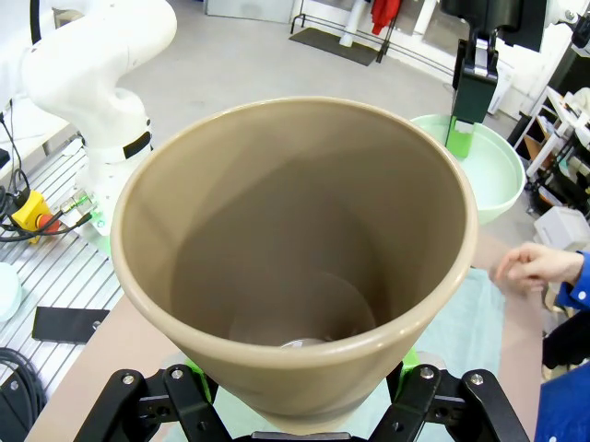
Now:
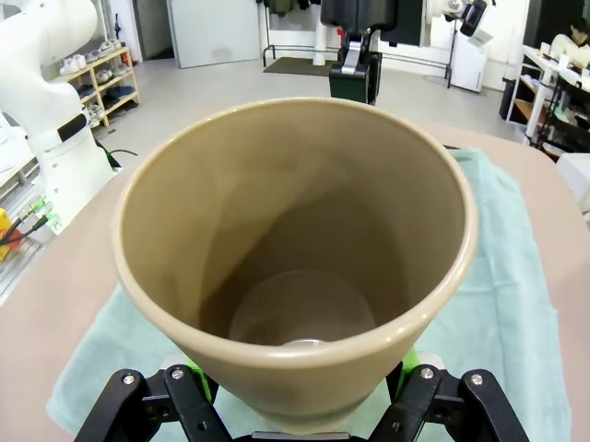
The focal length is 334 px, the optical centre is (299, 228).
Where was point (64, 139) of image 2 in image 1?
[127, 156]
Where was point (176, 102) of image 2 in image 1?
[197, 52]
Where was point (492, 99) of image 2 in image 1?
[504, 126]
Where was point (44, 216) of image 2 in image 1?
[89, 214]
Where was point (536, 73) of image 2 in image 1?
[552, 117]
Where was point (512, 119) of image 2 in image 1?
[517, 151]
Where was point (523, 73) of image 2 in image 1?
[540, 113]
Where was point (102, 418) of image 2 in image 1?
on the gripper
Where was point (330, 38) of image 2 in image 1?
[363, 22]
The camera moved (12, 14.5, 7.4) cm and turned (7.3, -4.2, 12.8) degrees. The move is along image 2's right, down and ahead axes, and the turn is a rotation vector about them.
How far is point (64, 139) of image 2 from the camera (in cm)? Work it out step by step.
Same point in image 1: (127, 156)
Lens distortion: too large to triangulate
Depth by eye ≈ 41.3 cm
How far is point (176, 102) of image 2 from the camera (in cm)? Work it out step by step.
Same point in image 1: (197, 52)
Lens distortion: too large to triangulate
Depth by eye ≈ 276.7 cm
